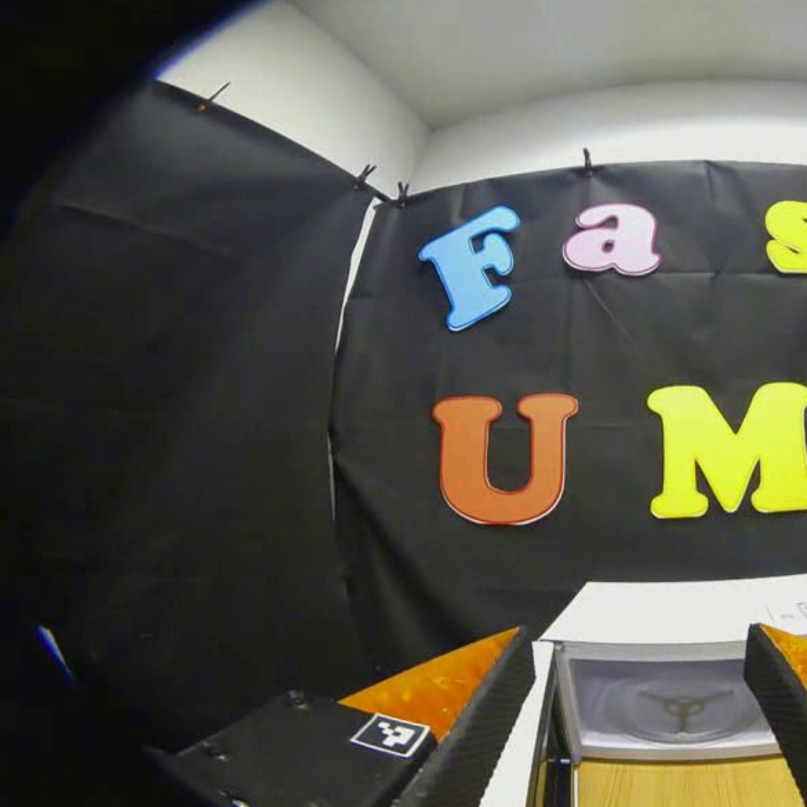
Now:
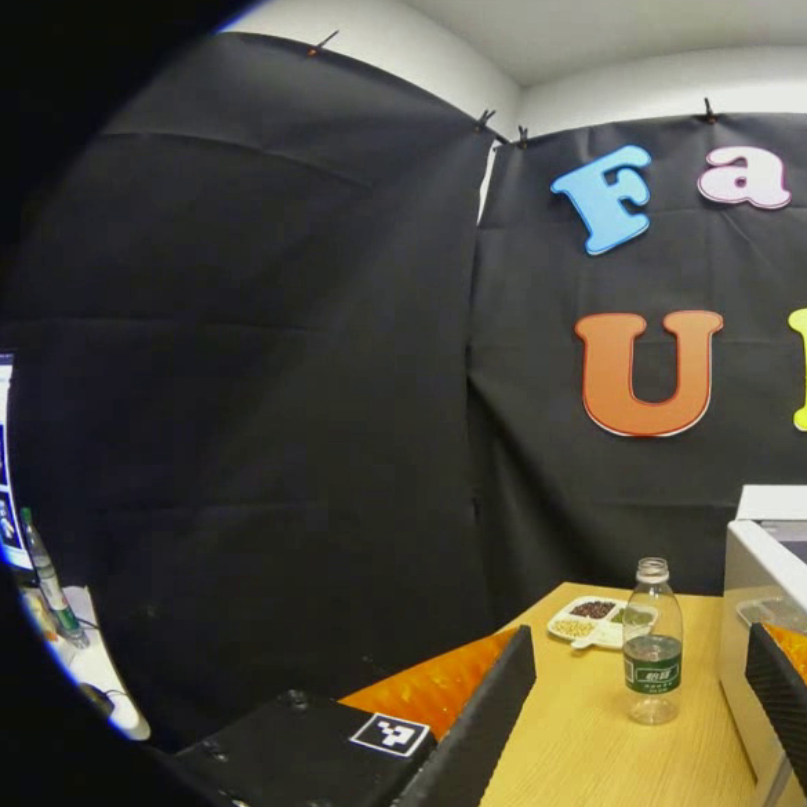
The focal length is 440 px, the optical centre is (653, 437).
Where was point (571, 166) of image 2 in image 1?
[442, 229]
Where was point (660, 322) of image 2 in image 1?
[514, 406]
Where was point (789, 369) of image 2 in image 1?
[647, 453]
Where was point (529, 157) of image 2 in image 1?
[404, 218]
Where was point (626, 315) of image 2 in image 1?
[482, 398]
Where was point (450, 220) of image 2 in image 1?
[319, 291]
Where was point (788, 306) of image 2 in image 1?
[648, 385]
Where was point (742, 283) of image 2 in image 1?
[601, 361]
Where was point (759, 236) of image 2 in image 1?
[622, 307]
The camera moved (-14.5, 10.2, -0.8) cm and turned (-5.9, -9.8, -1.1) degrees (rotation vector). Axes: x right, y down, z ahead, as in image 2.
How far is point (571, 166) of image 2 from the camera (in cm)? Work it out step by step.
Match in image 1: (442, 229)
Lens distortion: too large to triangulate
Depth by eye ≈ 93.8 cm
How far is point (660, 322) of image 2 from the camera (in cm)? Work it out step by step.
Match in image 1: (514, 406)
Lens distortion: too large to triangulate
Depth by eye ≈ 89.1 cm
